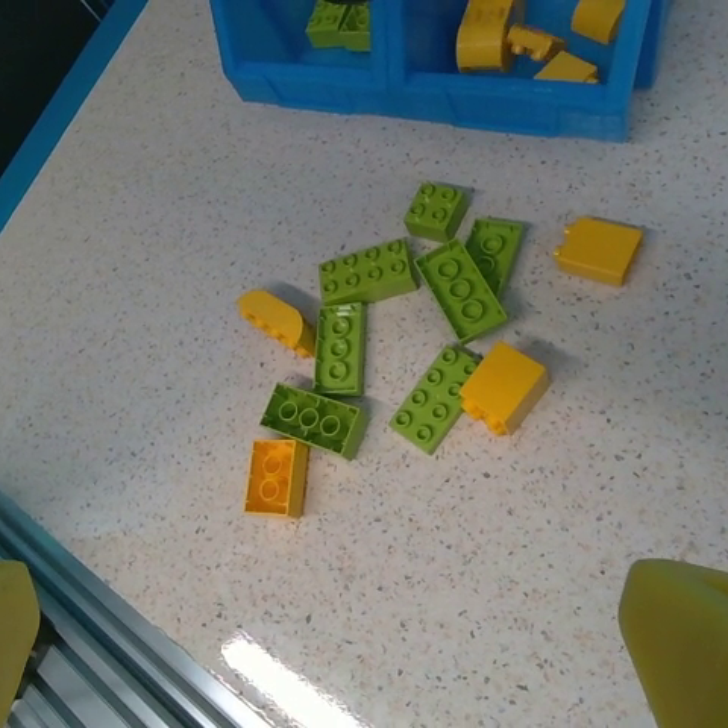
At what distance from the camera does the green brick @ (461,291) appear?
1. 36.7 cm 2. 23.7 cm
1.
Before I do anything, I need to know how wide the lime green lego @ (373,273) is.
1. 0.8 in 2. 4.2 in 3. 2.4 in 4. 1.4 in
4.
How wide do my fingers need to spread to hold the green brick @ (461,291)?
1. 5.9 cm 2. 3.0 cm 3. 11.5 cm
2.
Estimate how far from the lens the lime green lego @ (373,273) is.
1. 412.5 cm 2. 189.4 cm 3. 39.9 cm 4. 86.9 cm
3.
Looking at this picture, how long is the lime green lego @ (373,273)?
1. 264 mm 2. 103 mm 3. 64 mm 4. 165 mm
3.
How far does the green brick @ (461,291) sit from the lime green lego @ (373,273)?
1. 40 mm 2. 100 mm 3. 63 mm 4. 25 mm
3.
